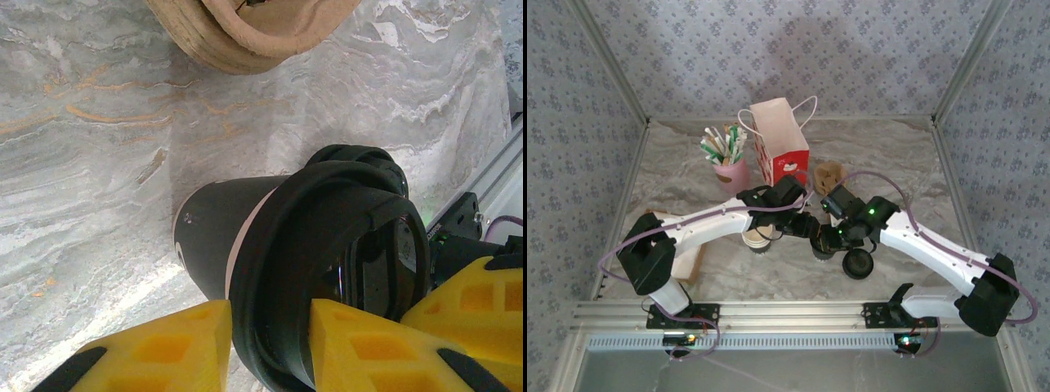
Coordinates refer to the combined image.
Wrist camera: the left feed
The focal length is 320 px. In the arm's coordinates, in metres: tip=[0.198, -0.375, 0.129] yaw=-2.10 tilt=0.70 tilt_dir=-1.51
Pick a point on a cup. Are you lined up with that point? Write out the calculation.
Cup: at (209, 235)
Spot straight below the gripper: (270, 316)
Offset right in the picture ≈ 0.004 m
Offset up in the picture ≈ 0.014 m
Picture right, in the arm's axes = (cos(yaw), sin(yaw)) = (cos(-2.10), sin(-2.10)) = (-0.505, -0.863)
Picture up, in the arm's axes = (-sin(yaw), cos(yaw)) = (0.863, -0.505)
Move = offset right * picture right + offset up * picture up = 0.004 * (-0.505, -0.863) + 0.014 * (0.863, -0.505) = (0.010, -0.011) m
Target = tip + move = (0.198, -0.375) + (0.010, -0.011) = (0.208, -0.386) m
Distance to move = sqrt(0.010^2 + (-0.011)^2) = 0.015 m
Lined up (within 0.02 m)? 0.015 < 0.02, so yes
